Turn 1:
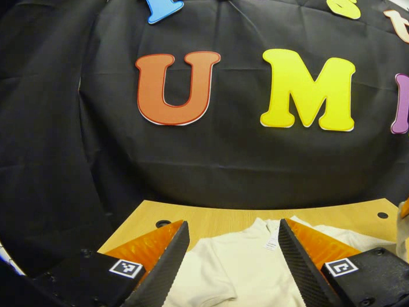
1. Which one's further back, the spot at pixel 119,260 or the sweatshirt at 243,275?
sweatshirt at 243,275
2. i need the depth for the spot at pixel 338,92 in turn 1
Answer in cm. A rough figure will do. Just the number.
48
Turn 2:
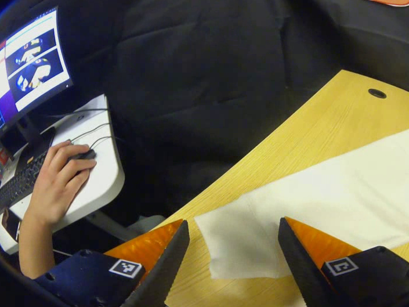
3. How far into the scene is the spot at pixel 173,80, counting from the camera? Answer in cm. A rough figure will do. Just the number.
63
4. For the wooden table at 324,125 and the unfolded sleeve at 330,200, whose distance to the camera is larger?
wooden table
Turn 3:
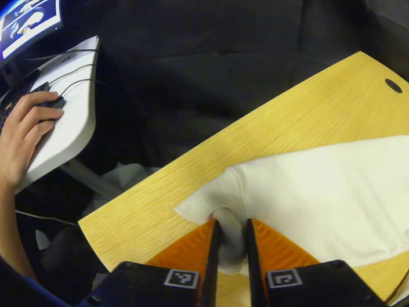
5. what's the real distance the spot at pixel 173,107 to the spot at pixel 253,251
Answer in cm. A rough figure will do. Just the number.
76
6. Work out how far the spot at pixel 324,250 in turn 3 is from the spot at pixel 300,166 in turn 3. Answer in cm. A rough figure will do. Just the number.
10
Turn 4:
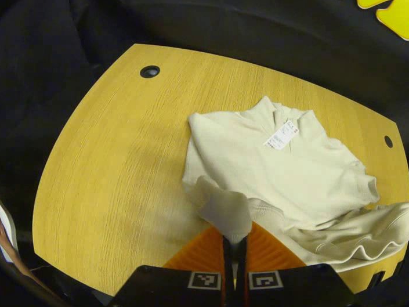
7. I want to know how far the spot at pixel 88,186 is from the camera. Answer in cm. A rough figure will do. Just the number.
24
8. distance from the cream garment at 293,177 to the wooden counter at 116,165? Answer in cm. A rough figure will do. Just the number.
26
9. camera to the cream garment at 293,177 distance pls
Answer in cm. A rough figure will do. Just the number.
24
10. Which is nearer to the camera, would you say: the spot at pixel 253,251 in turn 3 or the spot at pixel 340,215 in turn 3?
spot at pixel 253,251 in turn 3
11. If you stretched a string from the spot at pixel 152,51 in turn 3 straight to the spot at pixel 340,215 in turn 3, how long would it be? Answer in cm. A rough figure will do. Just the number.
71
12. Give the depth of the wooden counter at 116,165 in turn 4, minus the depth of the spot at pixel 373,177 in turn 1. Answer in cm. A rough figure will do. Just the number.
-25
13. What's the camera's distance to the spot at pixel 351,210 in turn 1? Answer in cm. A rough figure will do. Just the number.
53
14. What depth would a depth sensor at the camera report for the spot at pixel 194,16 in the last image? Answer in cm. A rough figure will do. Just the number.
23
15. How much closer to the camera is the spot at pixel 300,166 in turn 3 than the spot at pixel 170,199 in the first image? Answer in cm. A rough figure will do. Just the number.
54
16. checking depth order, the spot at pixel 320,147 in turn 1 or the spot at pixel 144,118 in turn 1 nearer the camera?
spot at pixel 320,147 in turn 1
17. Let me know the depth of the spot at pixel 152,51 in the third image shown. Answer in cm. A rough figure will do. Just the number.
55
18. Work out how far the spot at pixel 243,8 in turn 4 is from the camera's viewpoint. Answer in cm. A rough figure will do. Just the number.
20
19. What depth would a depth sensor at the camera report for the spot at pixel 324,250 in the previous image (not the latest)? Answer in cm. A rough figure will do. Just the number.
13
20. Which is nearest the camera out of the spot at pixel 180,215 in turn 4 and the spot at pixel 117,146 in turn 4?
spot at pixel 180,215 in turn 4
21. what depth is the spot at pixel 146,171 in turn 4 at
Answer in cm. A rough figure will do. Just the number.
25
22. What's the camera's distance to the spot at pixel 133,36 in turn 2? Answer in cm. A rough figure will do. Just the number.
51
